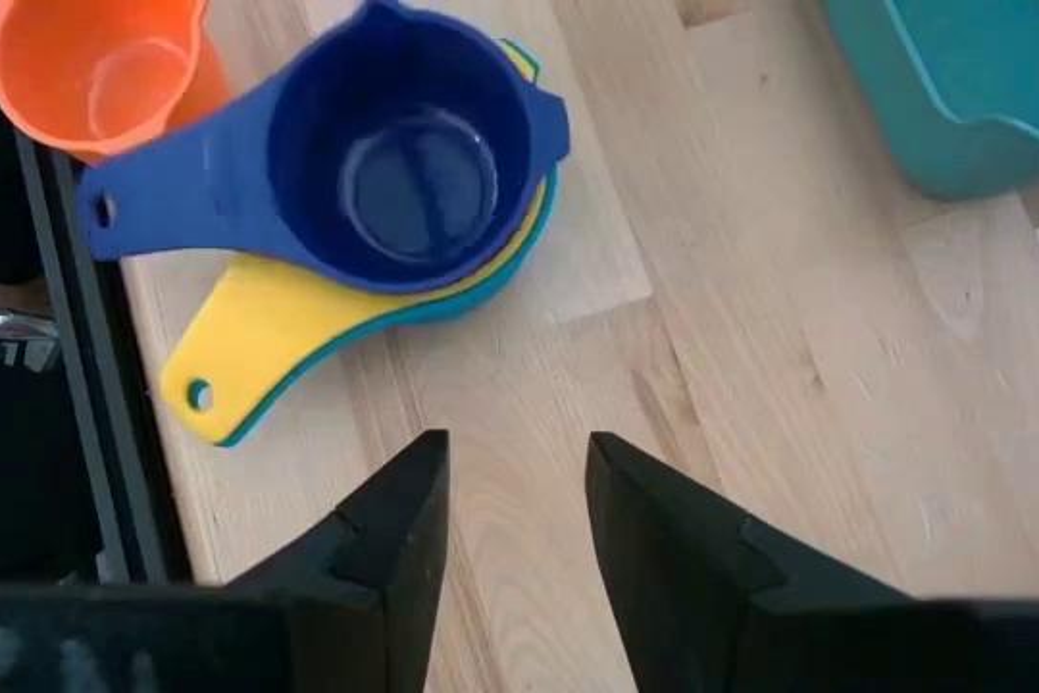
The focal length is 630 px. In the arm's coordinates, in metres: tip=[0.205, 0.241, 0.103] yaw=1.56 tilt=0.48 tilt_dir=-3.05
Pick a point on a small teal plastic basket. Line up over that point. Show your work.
Small teal plastic basket: pixel (962, 60)
Where the gripper would land: (501, 434)
Error right in the picture ≈ 0.176 m
Error up in the picture ≈ 0.140 m
Picture right, in the arm's axes = (cos(yaw), sin(yaw)) = (cos(1.56), sin(1.56)) = (0.011, 1.000)
Picture up, in the arm's axes = (-sin(yaw), cos(yaw)) = (-1.000, 0.011)
Move = error right · picture right + error up · picture up = 0.176 · (0.011, 1.000) + 0.140 · (-1.000, 0.011) = (-0.138, 0.178) m
Goal = tip + move = (0.205, 0.241) + (-0.138, 0.178) = (0.067, 0.419) m
Length of the move = √((-0.138)² + 0.178²) = 0.225 m
Lined up before moving (within 0.02 m)? 0.225 ≥ 0.02, so no
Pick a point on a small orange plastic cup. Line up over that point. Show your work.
Small orange plastic cup: pixel (106, 76)
Where the gripper would land: (501, 434)
Error right in the picture ≈ -0.154 m
Error up in the picture ≈ 0.139 m
Picture right, in the arm's axes = (cos(yaw), sin(yaw)) = (cos(1.56), sin(1.56)) = (0.011, 1.000)
Picture up, in the arm's axes = (-sin(yaw), cos(yaw)) = (-1.000, 0.011)
Move = error right · picture right + error up · picture up = -0.154 · (0.011, 1.000) + 0.139 · (-1.000, 0.011) = (-0.141, -0.152) m
Goal = tip + move = (0.205, 0.241) + (-0.141, -0.152) = (0.064, 0.089) m
Length of the move = √((-0.141)² + (-0.152)²) = 0.207 m
Lined up before moving (within 0.02 m)? 0.207 ≥ 0.02, so no
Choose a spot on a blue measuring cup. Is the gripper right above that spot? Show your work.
Blue measuring cup: pixel (364, 172)
Where the gripper would land: (501, 434)
Error right in the picture ≈ -0.045 m
Error up in the picture ≈ 0.087 m
Picture right, in the arm's axes = (cos(yaw), sin(yaw)) = (cos(1.56), sin(1.56)) = (0.011, 1.000)
Picture up, in the arm's axes = (-sin(yaw), cos(yaw)) = (-1.000, 0.011)
Move = error right · picture right + error up · picture up = -0.045 · (0.011, 1.000) + 0.087 · (-1.000, 0.011) = (-0.087, -0.044) m
Goal = tip + move = (0.205, 0.241) + (-0.087, -0.044) = (0.118, 0.197) m
Length of the move = √((-0.087)² + (-0.044)²) = 0.097 m
Lined up (within 0.02 m)? 0.097 ≥ 0.02, so no
